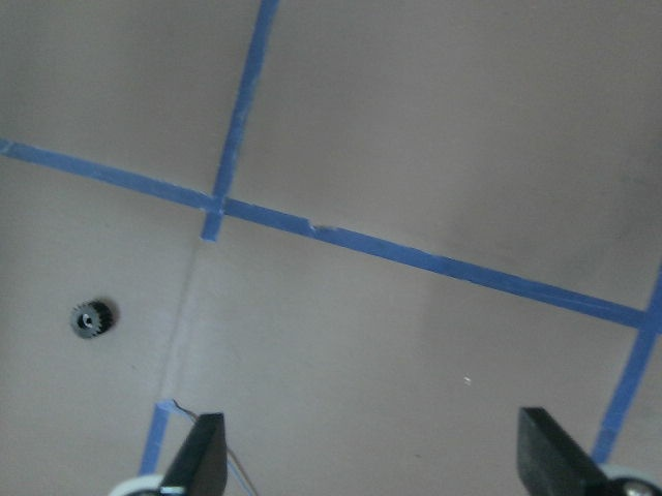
### Checking: how far is pixel (x=539, y=375) from my camera right now?
1: 26.4 cm 2: 12.9 cm
1

### Checking: how far is pixel (x=141, y=239) from my camera right now?
1: 46.4 cm 2: 28.7 cm 3: 17.7 cm
2

### Checking: how far is pixel (x=167, y=158) from my camera right now?
1: 121.3 cm 2: 58.4 cm 3: 28.1 cm 4: 252.3 cm
3

### Checking: how far is pixel (x=476, y=255) from my camera right now?
1: 26.3 cm 2: 12.9 cm
1

### Checking: how far is pixel (x=374, y=227) from my camera right now?
1: 53.0 cm 2: 26.8 cm
2

### Checking: how far is pixel (x=217, y=119) from my camera right now?
1: 38.8 cm 2: 27.5 cm 3: 54.9 cm
2

